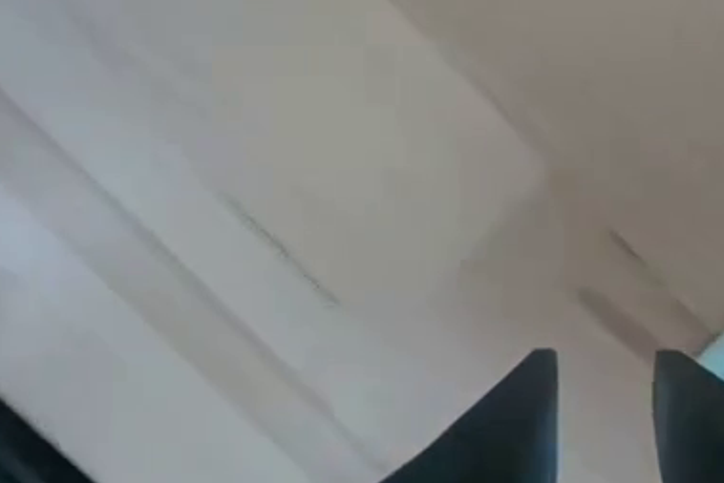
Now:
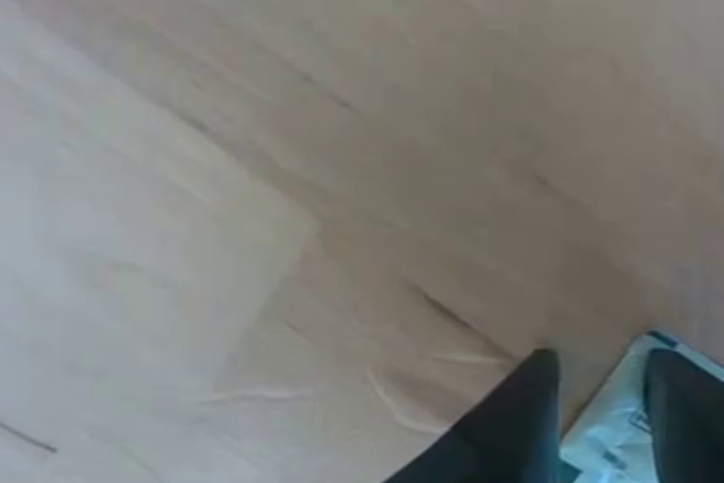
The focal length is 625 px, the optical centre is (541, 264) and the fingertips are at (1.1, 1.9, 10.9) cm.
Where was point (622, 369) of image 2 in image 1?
out of view
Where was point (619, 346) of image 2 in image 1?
out of view
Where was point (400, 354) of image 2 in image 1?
[596, 279]
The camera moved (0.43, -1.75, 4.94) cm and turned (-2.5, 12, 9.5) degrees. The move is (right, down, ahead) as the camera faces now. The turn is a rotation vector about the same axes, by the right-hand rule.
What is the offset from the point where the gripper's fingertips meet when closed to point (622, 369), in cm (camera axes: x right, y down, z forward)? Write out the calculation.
Same point in image 1: out of view, so can't triangulate
Depth by eye ≈ 10.3 cm
Right of the camera = (x - centre x) * depth / focal length = (622 - 541) * 10.3 / 625 = 1.3 cm
Down from the camera = (y - centre y) * depth / focal length = (369 - 264) * 10.3 / 625 = 1.7 cm
Offset = (right, down, depth) - fingertips = (1.3, 1.7, 10.3) - (1.1, 1.9, 10.9) = (0.2, -0.2, -0.6) cm
Between the fingers? yes
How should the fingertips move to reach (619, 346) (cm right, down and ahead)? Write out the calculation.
Same point in image 1: out of view, so can't triangulate
Depth by eye ≈ 10.3 cm
Right of the camera = (x - centre x) * depth / focal length = (619 - 541) * 10.3 / 625 = 1.3 cm
Down from the camera = (y - centre y) * depth / focal length = (346 - 264) * 10.3 / 625 = 1.4 cm
Offset = (right, down, depth) - fingertips = (1.3, 1.4, 10.3) - (1.1, 1.9, 10.9) = (0.2, -0.5, -0.6) cm
Between the fingers? yes
